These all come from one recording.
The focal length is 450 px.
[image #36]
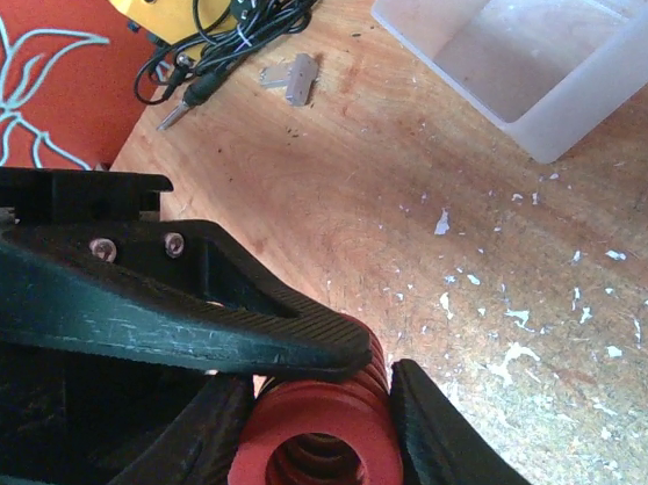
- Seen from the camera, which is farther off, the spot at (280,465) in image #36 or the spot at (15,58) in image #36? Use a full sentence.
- Comparing the spot at (280,465) in image #36 with the spot at (15,58) in image #36, the object at greater depth is the spot at (15,58) in image #36.
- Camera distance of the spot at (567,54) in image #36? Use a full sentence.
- The estimated depth of the spot at (567,54) in image #36 from the camera is 276 mm.
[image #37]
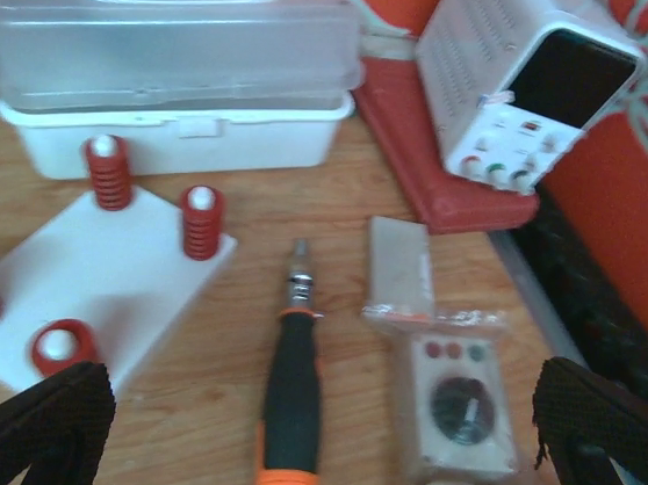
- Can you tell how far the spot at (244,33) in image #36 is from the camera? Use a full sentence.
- In camera coordinates, the spot at (244,33) in image #36 has a depth of 455 mm.
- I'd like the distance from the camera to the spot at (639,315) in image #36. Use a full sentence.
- From where the picture was taken, the spot at (639,315) in image #36 is about 224 mm away.
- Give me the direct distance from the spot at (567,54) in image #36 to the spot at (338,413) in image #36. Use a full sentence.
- The estimated distance from the spot at (338,413) in image #36 to the spot at (567,54) in image #36 is 289 mm.
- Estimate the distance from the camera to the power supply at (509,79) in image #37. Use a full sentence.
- The depth of the power supply at (509,79) in image #37 is 325 mm.
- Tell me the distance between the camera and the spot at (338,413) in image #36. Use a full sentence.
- In camera coordinates, the spot at (338,413) in image #36 has a depth of 76 mm.
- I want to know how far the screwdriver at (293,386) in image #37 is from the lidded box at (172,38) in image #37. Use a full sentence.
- The lidded box at (172,38) in image #37 lies at a distance from the screwdriver at (293,386) in image #37 of about 242 mm.
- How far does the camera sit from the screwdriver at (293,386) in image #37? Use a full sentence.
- The screwdriver at (293,386) in image #37 has a depth from the camera of 273 mm.
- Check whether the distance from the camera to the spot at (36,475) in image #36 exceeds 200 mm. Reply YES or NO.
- NO
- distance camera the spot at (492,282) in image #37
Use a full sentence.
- Relative to the camera, the spot at (492,282) in image #37 sits at a depth of 398 mm.
